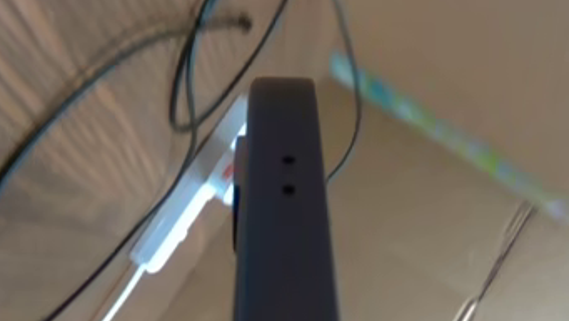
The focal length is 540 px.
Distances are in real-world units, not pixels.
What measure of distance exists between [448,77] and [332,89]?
0.769 feet

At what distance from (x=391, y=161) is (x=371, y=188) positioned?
0.063 m

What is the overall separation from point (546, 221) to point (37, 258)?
34.94 inches

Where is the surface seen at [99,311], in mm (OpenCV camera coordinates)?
(-191, 155, 544)

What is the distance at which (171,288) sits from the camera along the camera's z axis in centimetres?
83.4

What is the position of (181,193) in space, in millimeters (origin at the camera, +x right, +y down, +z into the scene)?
(-105, 33, 547)

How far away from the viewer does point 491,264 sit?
94.7cm

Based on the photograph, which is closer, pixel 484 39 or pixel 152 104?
pixel 152 104

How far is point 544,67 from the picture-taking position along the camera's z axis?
69.3 cm

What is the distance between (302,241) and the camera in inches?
3.52

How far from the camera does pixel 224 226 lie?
94.5cm

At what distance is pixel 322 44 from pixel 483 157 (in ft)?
1.279

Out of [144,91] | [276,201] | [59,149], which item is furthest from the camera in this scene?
[144,91]

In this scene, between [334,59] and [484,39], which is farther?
[334,59]

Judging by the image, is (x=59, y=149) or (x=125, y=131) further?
(x=125, y=131)

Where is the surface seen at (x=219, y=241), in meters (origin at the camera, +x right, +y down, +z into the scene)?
(-0.114, 0.142, 0.942)

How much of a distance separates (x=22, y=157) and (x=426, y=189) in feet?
2.646

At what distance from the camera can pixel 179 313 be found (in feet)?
2.967

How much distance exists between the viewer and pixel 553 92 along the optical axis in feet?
2.378

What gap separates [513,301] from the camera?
3.055ft

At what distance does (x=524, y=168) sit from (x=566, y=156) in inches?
4.44

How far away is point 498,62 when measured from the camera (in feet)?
2.433

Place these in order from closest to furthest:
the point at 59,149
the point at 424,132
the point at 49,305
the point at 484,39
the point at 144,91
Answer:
the point at 59,149 → the point at 144,91 → the point at 49,305 → the point at 484,39 → the point at 424,132
